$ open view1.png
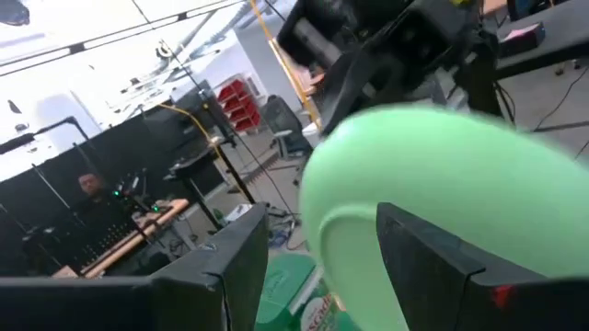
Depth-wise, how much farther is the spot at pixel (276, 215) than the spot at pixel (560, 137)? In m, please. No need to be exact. The range offset of the spot at pixel (276, 215) beyond the spot at pixel (560, 137) is 1.2 m.
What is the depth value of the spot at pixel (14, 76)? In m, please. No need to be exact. The distance from the camera to the spot at pixel (14, 76) is 2.7 m.
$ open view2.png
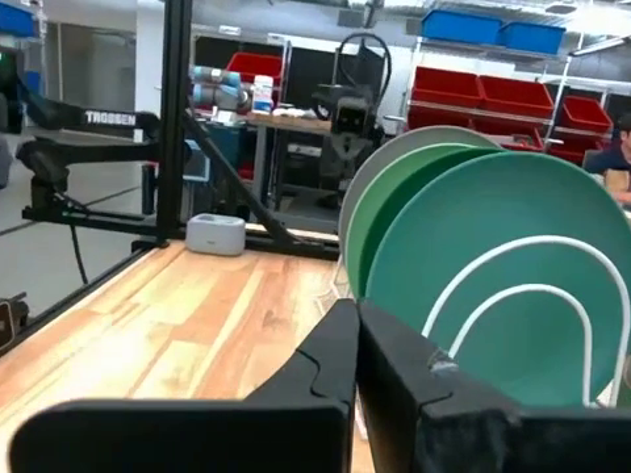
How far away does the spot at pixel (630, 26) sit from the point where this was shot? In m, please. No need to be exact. The z-distance from the camera to the spot at pixel (630, 26) is 4.1 m.
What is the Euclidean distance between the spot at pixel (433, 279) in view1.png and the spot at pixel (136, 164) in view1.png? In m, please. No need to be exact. The Euclidean distance from the spot at pixel (433, 279) in view1.png to the spot at pixel (136, 164) in view1.png measures 3.4 m.
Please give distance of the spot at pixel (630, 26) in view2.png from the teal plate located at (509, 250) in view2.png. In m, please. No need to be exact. The spot at pixel (630, 26) in view2.png and the teal plate located at (509, 250) in view2.png sit about 5.2 m from each other.
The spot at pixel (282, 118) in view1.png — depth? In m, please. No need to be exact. Seen from the camera, the spot at pixel (282, 118) in view1.png lies at a depth of 3.5 m.
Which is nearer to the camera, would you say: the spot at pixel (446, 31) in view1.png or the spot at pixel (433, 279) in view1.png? Looking at the spot at pixel (446, 31) in view1.png and the spot at pixel (433, 279) in view1.png, the camera sits closer to the spot at pixel (433, 279) in view1.png.
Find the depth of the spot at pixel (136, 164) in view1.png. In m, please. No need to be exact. The range from the camera to the spot at pixel (136, 164) in view1.png is 3.0 m.
